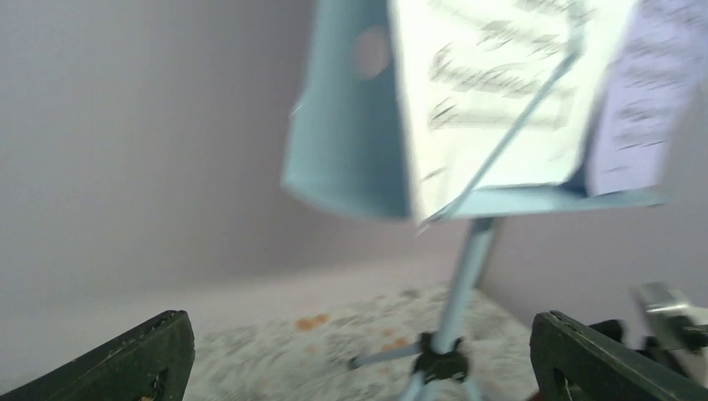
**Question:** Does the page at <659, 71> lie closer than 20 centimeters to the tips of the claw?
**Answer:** no

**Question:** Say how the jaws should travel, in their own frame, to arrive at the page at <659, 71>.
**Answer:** 24.3 centimeters to the right; 4.3 centimeters up; 23.9 centimeters forward

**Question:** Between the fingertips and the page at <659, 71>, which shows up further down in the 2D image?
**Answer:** the fingertips

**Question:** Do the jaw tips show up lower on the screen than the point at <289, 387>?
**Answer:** no

